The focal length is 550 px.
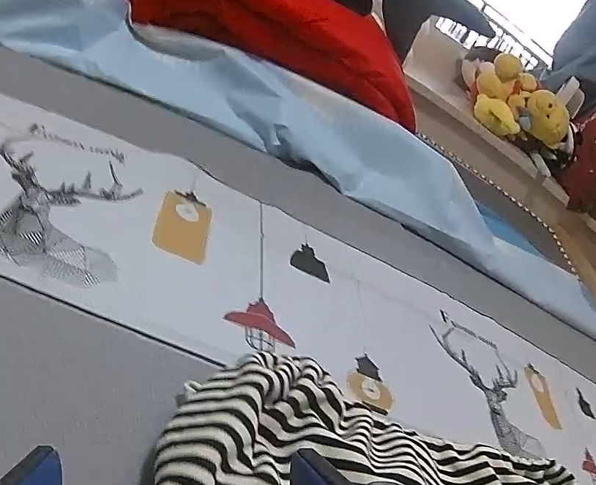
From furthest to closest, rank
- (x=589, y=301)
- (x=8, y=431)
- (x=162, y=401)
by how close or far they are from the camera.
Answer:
(x=589, y=301) > (x=162, y=401) > (x=8, y=431)

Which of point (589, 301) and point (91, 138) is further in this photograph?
point (589, 301)

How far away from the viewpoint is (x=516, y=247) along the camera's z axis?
48.17 inches

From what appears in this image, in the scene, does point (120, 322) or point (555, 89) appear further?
point (555, 89)

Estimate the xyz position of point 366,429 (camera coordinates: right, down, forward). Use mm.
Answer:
(62, 156, 441)

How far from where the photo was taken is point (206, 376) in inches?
17.11

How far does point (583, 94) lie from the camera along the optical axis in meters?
1.86

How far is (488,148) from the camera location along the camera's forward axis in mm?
1533

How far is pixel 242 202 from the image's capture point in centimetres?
70.1

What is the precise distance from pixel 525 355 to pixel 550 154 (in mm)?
1030

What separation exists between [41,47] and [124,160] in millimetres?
300

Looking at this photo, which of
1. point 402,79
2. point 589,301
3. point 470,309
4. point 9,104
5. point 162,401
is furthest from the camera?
point 589,301

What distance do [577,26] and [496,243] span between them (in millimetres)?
1328

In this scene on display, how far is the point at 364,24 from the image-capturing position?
3.211 ft

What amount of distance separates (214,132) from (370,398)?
0.49m

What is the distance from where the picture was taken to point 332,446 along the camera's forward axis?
40.0 centimetres

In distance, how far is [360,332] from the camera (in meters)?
0.62

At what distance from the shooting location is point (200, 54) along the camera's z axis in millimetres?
861

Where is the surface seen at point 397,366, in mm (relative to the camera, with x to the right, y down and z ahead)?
(117, 138, 608)

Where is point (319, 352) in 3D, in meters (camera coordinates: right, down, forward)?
(0.023, 0.110, 0.546)

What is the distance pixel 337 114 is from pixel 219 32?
239 mm

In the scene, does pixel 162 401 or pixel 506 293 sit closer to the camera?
pixel 162 401

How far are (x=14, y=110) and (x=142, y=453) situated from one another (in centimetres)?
46.6
